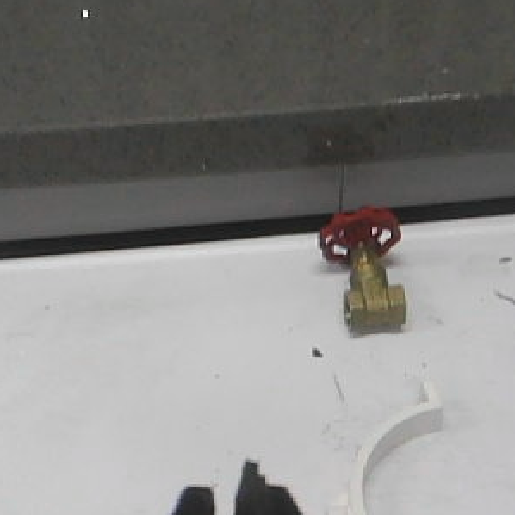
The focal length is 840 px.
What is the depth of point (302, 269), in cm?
54.4
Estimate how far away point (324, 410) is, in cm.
46.4
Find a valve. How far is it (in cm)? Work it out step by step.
Position in the image: (353, 238)
Opposite edges: (357, 211), (370, 329)
Apparent size = √((370 − 357)² + (329 − 211)²) = 119 px
Real size ≈ 7.2 cm
Depth = focal length × real size / apparent size = 840 × 7.2 / 119 = 50.8 cm
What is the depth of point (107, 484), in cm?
43.5
